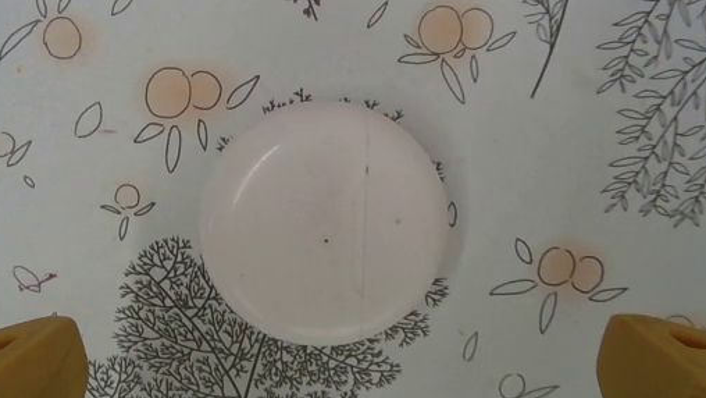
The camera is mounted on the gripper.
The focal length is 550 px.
Would you say the white disc near [324, 203] is wider than 0.023 metres?
yes
What depth does the camera see the white disc near [324, 203] at in metres? Answer in a sentence.
The white disc near [324, 203] sits about 0.10 metres away.
